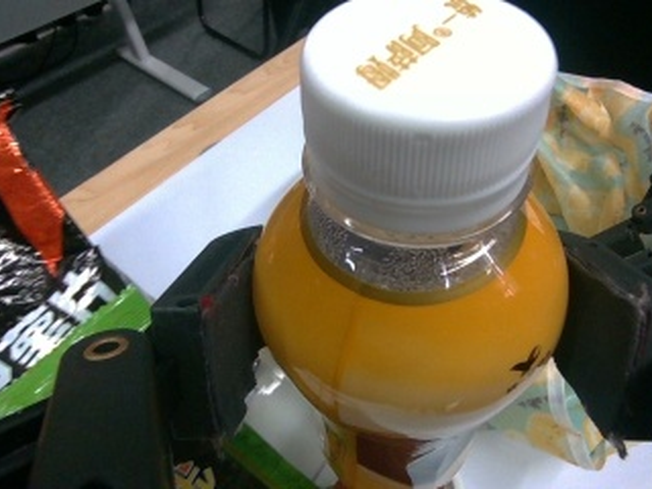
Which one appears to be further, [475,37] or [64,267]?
[64,267]

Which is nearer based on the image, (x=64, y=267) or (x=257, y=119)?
(x=64, y=267)

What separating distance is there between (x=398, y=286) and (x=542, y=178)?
323 mm

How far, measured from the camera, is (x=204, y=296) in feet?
0.243

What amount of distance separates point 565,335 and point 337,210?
0.057m

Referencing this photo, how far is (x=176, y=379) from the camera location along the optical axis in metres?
0.073

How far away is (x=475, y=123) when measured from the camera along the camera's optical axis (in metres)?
0.048

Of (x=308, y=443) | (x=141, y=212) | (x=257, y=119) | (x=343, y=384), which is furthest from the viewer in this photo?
(x=257, y=119)

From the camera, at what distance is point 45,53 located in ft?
5.779

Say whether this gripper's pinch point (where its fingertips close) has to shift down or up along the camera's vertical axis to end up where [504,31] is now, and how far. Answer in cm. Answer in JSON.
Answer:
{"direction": "up", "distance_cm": 3.4}

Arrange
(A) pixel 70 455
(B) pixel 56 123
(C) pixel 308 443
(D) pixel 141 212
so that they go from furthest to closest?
(B) pixel 56 123 > (D) pixel 141 212 > (C) pixel 308 443 > (A) pixel 70 455

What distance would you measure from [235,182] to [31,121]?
1480 millimetres

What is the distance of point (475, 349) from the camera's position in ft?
0.225

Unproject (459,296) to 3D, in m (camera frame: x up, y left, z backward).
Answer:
(-0.008, -0.021, -0.068)

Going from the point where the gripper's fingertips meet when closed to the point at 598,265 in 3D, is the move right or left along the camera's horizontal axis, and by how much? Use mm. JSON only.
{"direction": "right", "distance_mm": 32}

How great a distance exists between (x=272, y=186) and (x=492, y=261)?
13.25 inches

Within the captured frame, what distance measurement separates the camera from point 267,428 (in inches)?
10.43

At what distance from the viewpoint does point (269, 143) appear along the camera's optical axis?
0.426 m

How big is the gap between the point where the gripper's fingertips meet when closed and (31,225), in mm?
158

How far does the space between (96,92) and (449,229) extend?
1.824 meters

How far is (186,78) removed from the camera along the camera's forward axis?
1.556 metres

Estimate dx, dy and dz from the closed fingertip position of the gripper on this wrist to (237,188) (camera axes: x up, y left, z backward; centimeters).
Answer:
(5.6, 9.6, -28.1)

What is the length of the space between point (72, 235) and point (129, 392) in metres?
0.154

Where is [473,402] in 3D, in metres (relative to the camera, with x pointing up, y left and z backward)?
(-0.026, -0.024, -0.071)

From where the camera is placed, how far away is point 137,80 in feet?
5.337

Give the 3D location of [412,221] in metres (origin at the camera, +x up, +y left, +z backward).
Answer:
(0.003, -0.012, -0.060)

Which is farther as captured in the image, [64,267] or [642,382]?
[64,267]
